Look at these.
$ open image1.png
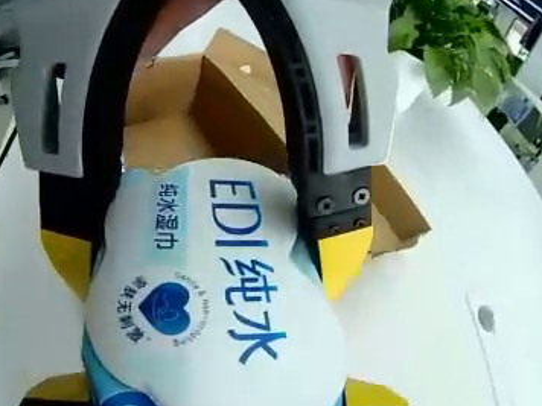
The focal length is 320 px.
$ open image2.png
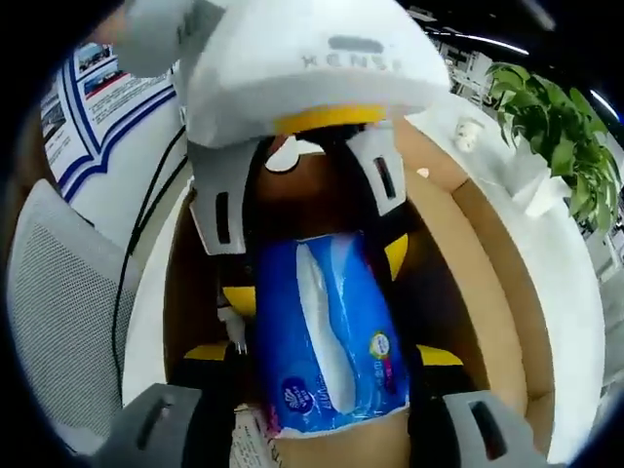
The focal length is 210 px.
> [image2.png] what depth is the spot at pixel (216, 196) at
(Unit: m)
0.085 m
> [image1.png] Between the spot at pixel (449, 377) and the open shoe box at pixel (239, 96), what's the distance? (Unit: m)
0.382 m
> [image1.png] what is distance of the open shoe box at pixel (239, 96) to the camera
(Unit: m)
0.316 m
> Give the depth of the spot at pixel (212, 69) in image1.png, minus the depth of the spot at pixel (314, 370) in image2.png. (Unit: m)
0.246 m
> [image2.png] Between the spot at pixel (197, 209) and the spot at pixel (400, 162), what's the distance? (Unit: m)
0.110 m
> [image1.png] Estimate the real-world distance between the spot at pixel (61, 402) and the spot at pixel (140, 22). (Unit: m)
0.106 m
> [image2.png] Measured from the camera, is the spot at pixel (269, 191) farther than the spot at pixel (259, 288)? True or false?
true
